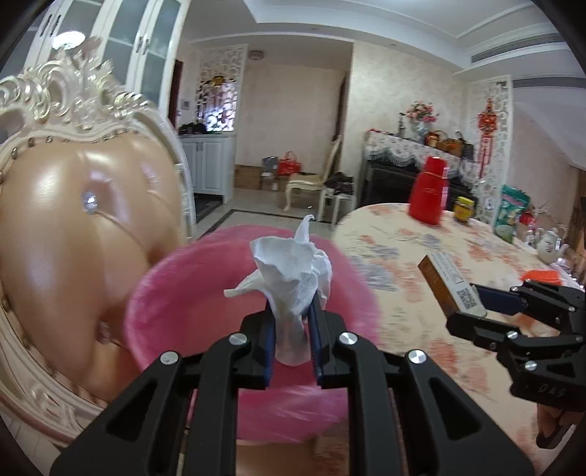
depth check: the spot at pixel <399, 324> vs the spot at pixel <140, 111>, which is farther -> spot at pixel <140, 111>
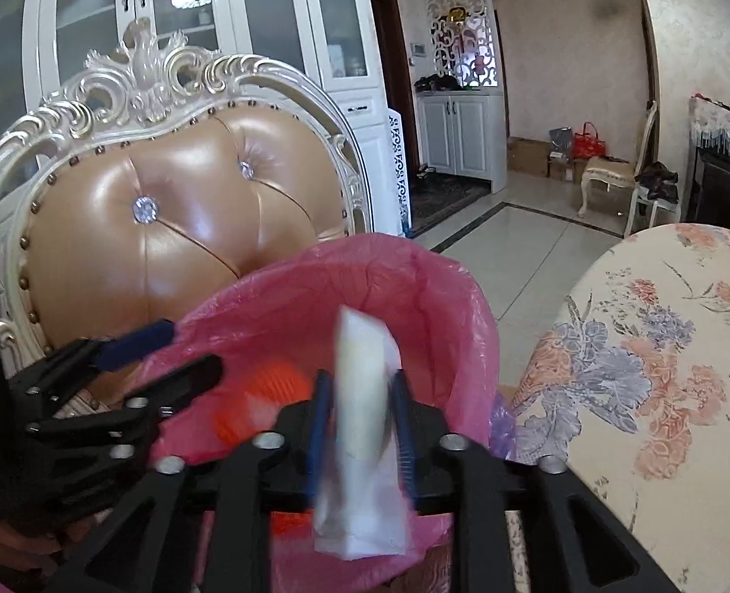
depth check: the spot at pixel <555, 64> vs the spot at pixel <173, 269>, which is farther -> spot at pixel <555, 64>
